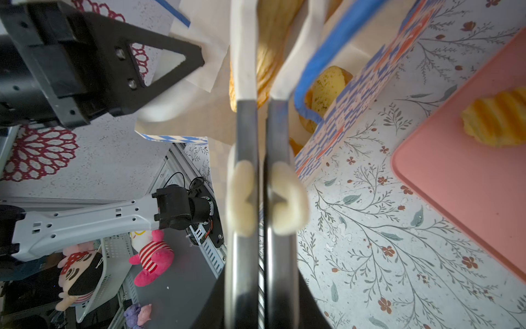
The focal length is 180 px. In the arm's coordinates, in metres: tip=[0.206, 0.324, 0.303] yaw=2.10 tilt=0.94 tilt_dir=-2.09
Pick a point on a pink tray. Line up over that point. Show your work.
Pink tray: at (469, 185)
Where the gripper would land: (352, 233)
Offset right in the image ≈ 0.156 m
Offset up in the image ≈ 0.061 m
Image right, in the arm's axes = (cos(yaw), sin(yaw)) = (cos(2.10), sin(2.10)) = (-0.505, 0.863)
Image up, in the arm's axes = (-sin(yaw), cos(yaw)) = (-0.863, -0.505)
Move = offset right * image right + offset up * image up = 0.156 * (-0.505, 0.863) + 0.061 * (-0.863, -0.505) = (-0.131, 0.104) m
New position = tip + move = (0.206, 0.324) + (-0.131, 0.104) = (0.075, 0.428) m
Length of the move = sqrt((-0.131)^2 + 0.104^2) = 0.167 m
Already lined up (within 0.02 m)? 0.167 >= 0.02, so no
